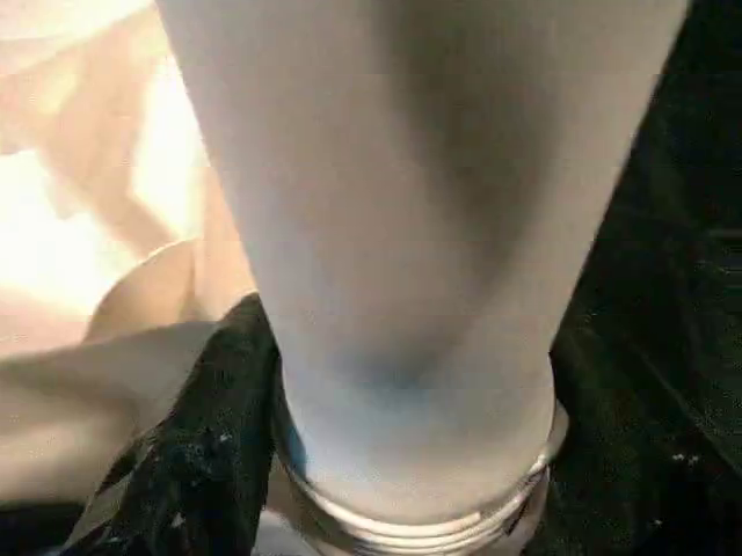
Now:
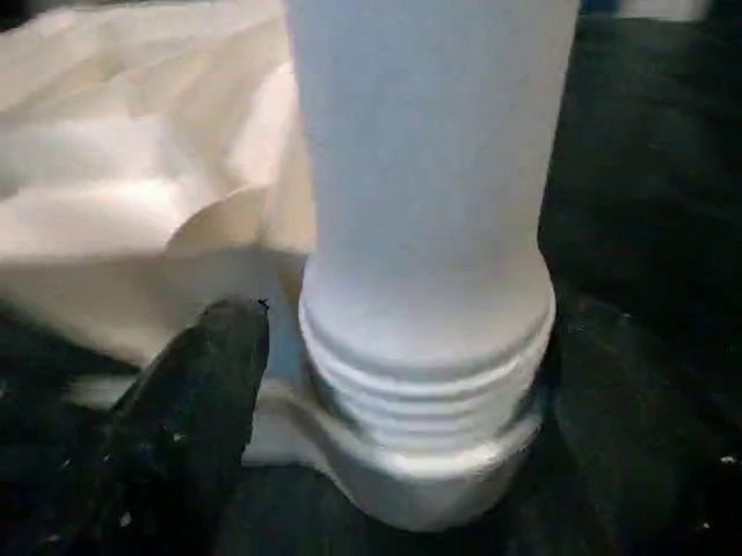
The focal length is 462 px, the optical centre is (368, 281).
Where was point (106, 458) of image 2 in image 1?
on the gripper
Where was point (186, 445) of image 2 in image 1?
on the gripper
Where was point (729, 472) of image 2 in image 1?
on the gripper
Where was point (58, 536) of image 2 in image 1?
on the gripper
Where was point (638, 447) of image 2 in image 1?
on the gripper
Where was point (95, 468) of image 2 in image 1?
on the gripper
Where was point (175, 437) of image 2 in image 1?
on the gripper
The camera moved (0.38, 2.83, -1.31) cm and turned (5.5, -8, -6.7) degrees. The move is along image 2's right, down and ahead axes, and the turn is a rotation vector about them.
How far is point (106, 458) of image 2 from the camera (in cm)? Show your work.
Match in image 1: it moves with the camera, so can't triangulate
Depth ≈ 5.6 cm
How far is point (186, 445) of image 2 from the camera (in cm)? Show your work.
Match in image 1: it moves with the camera, so can't triangulate
Depth ≈ 6.6 cm
